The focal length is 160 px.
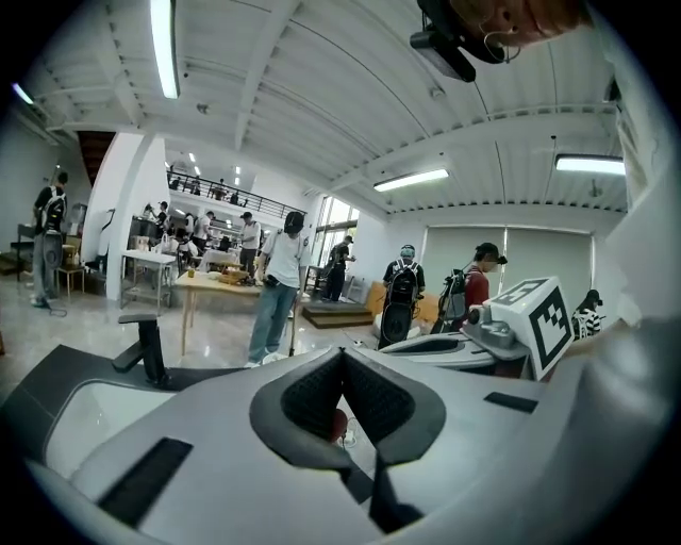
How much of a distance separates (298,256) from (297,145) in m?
1.951

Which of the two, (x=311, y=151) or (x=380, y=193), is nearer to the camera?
(x=311, y=151)

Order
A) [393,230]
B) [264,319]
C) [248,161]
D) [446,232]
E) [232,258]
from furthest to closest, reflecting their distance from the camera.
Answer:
1. [393,230]
2. [446,232]
3. [232,258]
4. [248,161]
5. [264,319]

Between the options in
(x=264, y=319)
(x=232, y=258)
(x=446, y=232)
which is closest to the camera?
(x=264, y=319)

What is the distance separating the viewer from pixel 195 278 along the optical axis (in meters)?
1.344

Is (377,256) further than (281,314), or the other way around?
(377,256)

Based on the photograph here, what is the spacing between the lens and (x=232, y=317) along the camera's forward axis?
229.4 centimetres

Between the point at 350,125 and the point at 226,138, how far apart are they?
1.992 m

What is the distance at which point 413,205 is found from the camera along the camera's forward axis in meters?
3.537

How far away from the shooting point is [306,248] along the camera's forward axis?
1693 millimetres

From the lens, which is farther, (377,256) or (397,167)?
(377,256)

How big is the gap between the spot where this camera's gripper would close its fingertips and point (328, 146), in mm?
2822

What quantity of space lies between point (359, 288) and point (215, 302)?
3.588 metres

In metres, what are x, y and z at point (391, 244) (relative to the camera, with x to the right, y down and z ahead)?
(1.367, -0.733, 4.212)

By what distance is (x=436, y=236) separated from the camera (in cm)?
348.6

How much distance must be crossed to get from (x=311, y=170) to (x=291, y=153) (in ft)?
1.767

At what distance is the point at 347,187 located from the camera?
337.1 centimetres

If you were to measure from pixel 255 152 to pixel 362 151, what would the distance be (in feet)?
5.823

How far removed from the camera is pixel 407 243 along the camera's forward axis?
3865 millimetres

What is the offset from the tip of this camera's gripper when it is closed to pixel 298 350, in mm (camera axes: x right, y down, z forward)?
(-564, 1000, 1857)

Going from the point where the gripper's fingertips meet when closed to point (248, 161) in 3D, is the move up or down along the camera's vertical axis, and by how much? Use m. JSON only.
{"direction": "up", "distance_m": 1.924}

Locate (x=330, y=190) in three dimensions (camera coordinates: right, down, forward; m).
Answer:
(-0.214, -1.717, 3.174)

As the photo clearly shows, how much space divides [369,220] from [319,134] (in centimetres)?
327.5

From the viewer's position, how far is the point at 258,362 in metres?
1.397

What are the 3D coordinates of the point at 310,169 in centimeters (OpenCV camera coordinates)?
(-59.4, -199.4, 282.1)

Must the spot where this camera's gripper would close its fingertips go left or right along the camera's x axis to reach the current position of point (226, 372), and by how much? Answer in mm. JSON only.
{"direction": "left", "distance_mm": 374}

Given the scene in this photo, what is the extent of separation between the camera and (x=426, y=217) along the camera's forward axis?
350.3 centimetres
